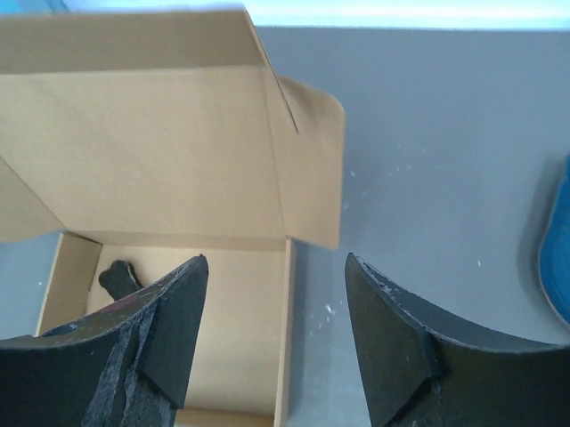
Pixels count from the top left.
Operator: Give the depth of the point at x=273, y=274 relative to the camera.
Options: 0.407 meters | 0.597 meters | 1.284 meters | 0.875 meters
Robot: 0.407 meters
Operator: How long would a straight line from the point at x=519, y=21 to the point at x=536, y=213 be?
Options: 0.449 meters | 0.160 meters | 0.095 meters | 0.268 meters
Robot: 0.268 meters
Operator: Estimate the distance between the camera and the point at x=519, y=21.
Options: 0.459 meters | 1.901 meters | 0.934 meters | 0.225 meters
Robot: 0.459 meters
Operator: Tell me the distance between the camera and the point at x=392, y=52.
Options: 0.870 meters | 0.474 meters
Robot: 0.474 meters
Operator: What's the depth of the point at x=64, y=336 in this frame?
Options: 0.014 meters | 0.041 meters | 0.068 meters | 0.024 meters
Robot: 0.068 meters
